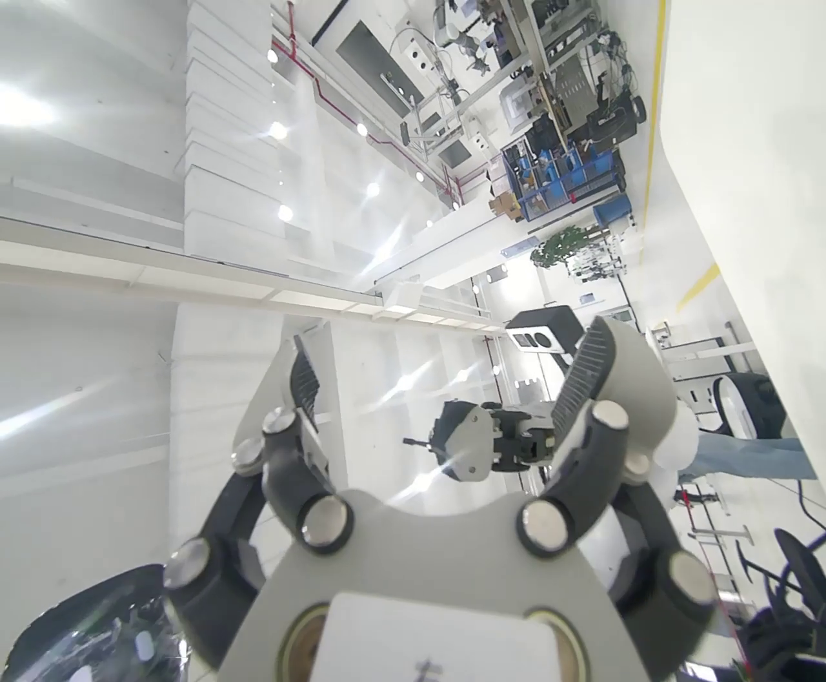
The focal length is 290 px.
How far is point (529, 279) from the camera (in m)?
7.267
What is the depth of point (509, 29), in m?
3.226
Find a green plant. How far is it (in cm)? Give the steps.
Position in the image: (566, 242)
Endpoints: (535, 265), (582, 230)
Size in the image = √((582 − 535)² + (265 − 230)²) = 59 px
Physical size ≈ 106.9 cm
Distance = focal length × physical size / size in the image = 290 × 106.9 / 59 = 525.4 cm
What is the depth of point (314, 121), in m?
5.036
